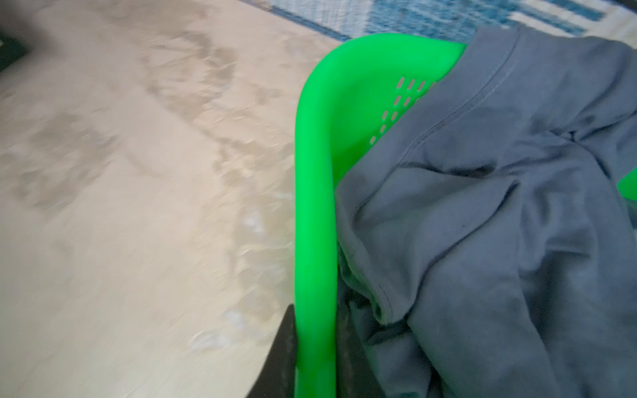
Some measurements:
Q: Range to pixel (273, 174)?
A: 21.4 centimetres.
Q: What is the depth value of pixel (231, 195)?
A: 20.3 centimetres.
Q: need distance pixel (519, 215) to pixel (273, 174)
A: 19.5 centimetres.
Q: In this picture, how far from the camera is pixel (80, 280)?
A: 16.8 centimetres.
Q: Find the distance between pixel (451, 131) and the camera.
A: 15.7 centimetres.
